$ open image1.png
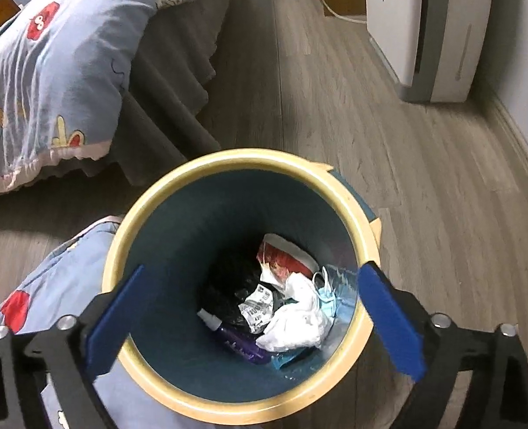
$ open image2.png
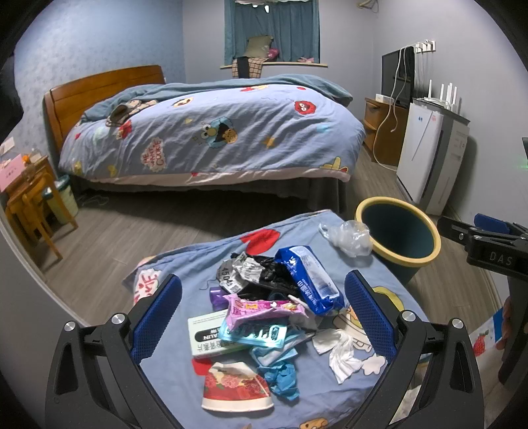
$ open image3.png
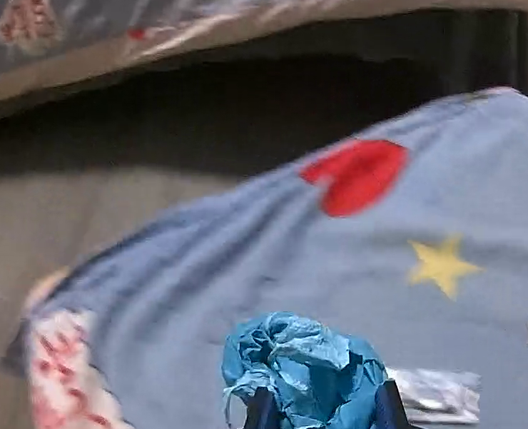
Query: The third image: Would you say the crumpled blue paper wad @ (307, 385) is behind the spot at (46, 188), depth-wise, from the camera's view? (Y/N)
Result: N
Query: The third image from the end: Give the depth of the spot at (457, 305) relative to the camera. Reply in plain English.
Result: Depth: 37.8 centimetres.
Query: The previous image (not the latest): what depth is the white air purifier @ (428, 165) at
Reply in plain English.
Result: It's 75.3 centimetres away.
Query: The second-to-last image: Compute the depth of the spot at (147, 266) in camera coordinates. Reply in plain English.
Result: About 39.3 centimetres.
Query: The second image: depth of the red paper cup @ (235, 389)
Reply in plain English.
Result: Looks like 20.1 centimetres.
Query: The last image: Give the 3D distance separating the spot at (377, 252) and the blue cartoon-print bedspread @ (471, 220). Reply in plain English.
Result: Around 8.1 centimetres.
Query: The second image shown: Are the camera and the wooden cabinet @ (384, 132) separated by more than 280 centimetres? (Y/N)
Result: N
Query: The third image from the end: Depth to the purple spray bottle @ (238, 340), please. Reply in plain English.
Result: It's roughly 37.9 centimetres from the lens.
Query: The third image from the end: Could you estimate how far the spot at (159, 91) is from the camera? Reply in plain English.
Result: I'd estimate 37.2 centimetres.
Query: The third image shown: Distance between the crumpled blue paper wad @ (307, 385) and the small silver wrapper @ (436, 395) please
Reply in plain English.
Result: Approximately 16.0 centimetres.
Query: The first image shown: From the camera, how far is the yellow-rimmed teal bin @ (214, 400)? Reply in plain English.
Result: Depth: 18.0 centimetres.
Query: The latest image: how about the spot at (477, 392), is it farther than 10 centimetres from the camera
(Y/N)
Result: Y
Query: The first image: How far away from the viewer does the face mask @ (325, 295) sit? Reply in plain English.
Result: Looks like 35.2 centimetres.
